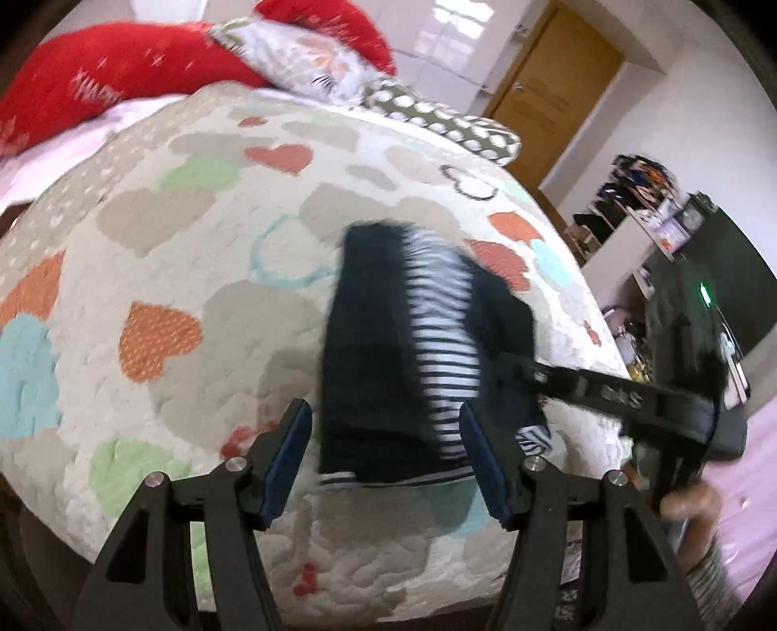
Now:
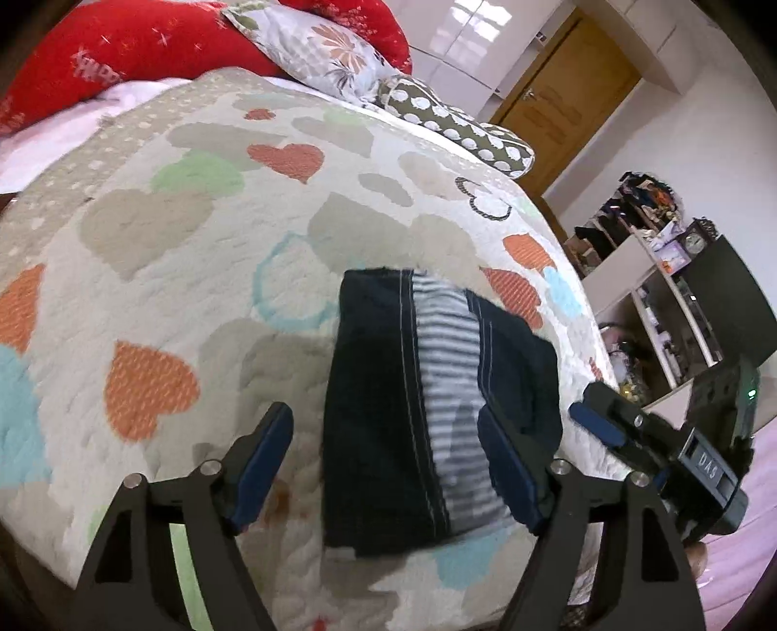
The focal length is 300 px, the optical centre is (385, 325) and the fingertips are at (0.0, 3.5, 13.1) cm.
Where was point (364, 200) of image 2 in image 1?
[351, 187]
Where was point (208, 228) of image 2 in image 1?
[211, 214]
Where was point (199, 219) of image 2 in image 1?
[202, 208]
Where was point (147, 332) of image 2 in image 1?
[157, 295]
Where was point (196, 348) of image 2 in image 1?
[201, 304]
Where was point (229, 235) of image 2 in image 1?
[229, 219]
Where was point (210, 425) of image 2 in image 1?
[212, 363]
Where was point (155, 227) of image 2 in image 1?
[163, 216]
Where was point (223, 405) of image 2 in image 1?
[223, 347]
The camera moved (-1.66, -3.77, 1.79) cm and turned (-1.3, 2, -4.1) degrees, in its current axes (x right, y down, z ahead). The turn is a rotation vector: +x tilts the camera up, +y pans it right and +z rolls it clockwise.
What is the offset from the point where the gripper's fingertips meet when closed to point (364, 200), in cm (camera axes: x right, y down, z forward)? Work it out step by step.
Same point in image 1: (351, 187)
Lens distortion: too large to triangulate
Depth ≈ 28.8 cm
Right of the camera ≈ -2.2 cm
Down from the camera ≈ -12.9 cm
Offset = (right, down, depth) - fingertips = (-2.2, -12.9, 28.8) - (0.0, 3.5, 13.1) = (-2.2, -16.4, 15.7) cm
Would closing now pinch that exact spot? no
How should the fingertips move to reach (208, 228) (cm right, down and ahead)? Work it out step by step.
Same point in image 1: (211, 214)
Lens distortion: too large to triangulate
Depth ≈ 18.6 cm
Right of the camera ≈ -13.2 cm
Down from the camera ≈ -7.3 cm
Offset = (right, down, depth) - fingertips = (-13.2, -7.3, 18.6) - (0.0, 3.5, 13.1) = (-13.2, -10.8, 5.5) cm
Would closing now pinch that exact spot? no
